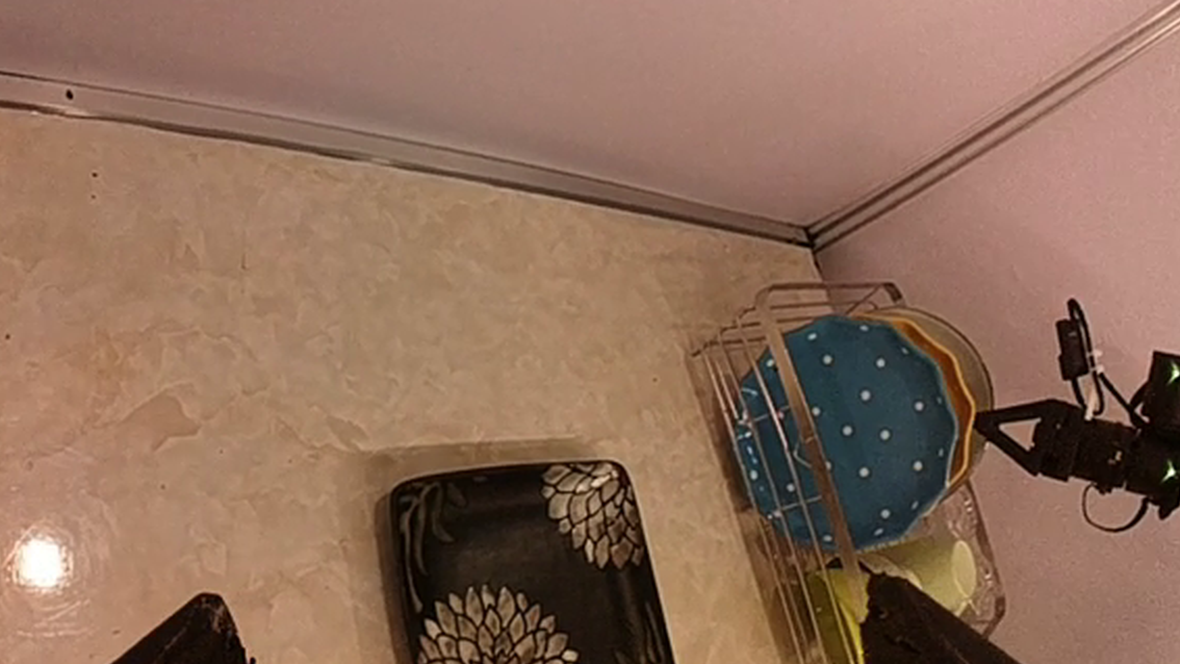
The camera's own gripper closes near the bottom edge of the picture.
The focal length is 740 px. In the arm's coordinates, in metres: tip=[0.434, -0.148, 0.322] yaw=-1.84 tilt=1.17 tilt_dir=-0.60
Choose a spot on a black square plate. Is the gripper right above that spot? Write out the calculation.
Black square plate: pixel (527, 577)
Where the gripper would land: (175, 662)
Offset right in the image ≈ 0.211 m
Offset up in the image ≈ 0.077 m
Image right, in the arm's axes = (cos(yaw), sin(yaw)) = (cos(-1.84), sin(-1.84)) = (-0.266, -0.964)
Image up, in the arm's axes = (-sin(yaw), cos(yaw)) = (0.964, -0.266)
Move = offset right × image right + offset up × image up = 0.211 × (-0.266, -0.964) + 0.077 × (0.964, -0.266) = (0.018, -0.224) m
New position = tip + move = (0.434, -0.148) + (0.018, -0.224) = (0.452, -0.372) m
Length of the move = √(0.018² + (-0.224)²) = 0.225 m
Lined up (within 0.02 m)? 0.225 ≥ 0.02, so no
